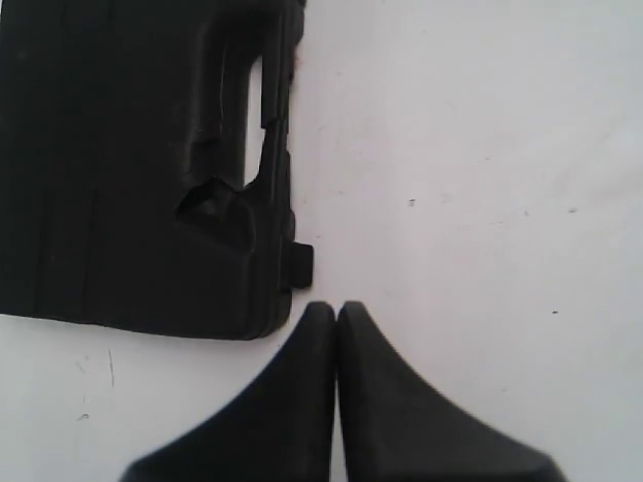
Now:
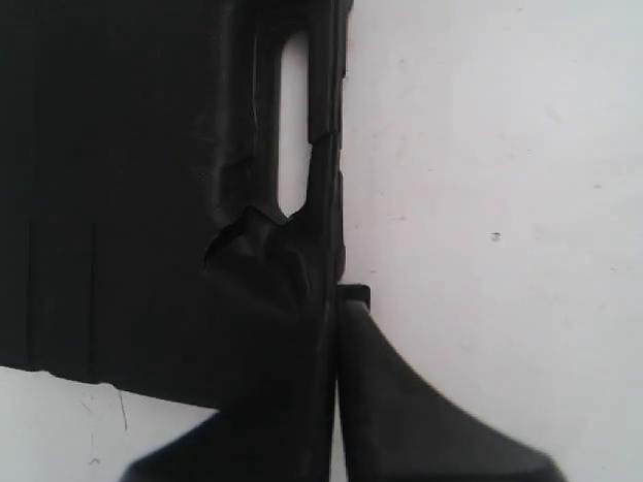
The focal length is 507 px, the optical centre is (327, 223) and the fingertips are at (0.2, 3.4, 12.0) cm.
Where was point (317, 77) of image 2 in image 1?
[268, 76]
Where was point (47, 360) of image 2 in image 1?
[50, 307]
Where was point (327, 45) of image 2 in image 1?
[276, 54]
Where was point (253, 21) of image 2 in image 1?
[221, 36]
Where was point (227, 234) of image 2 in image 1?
[196, 198]
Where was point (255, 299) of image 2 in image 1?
[215, 244]
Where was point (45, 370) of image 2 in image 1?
[47, 314]
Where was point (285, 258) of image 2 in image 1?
[240, 213]
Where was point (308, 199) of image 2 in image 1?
[260, 171]
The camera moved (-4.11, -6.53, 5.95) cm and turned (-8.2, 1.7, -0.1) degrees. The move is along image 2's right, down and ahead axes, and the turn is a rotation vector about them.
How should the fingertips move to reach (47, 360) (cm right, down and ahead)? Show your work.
In image 1: (50, 307)
Lens distortion: small
Without the rotation = (50, 307) rotated by (8.2, -1.7, 0.1) degrees = (34, 234)
Parallax in y = 234 - 360 = -126 px
Pixels from centre = 234 - 223 = 11 px
Depth = (focal length * move down - pixels from centre * move ahead) / parallax = (507 * (-6.53) - 11 * 5.95) / (-126) = (-3310.71 - 65.45) / (-126) = -3376.16 / (-126) = 26.8 cm
Right of the camera ≈ -14.6 cm
Down from the camera ≈ 7.2 cm
Offset = (right, down, depth) - fingertips = (-14.6, 7.2, 26.8) - (0.2, 3.4, 12.0) = (-14.8, 3.8, 14.8) cm
Is that point where the fingertips would close? no
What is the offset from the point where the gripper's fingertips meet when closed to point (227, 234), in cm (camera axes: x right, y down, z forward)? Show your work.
In image 1: (196, 198)
Lens distortion: small
Without the rotation = (196, 198) rotated by (8.2, -1.7, 0.1) degrees = (177, 123)
Parallax in y = 123 - 234 = -111 px
Pixels from centre = 123 - 223 = -100 px
Depth = (focal length * move down - pixels from centre * move ahead) / parallax = (507 * (-6.53) - (-100) * 5.95) / (-111) = (-3310.71 - (-595)) / (-111) = -2715.71 / (-111) = 24.5 cm
Right of the camera = (x - centre x) * depth / focal length = (227 - 327) * 24.5 / 507 = -4.8 cm
Down from the camera = (y - centre y) * depth / focal length = (234 - 223) * 24.5 / 507 = 0.5 cm
Offset = (right, down, depth) - fingertips = (-4.8, 0.5, 24.5) - (0.2, 3.4, 12.0) = (-5.0, -2.9, 12.5) cm
Is that point where the fingertips would close? no
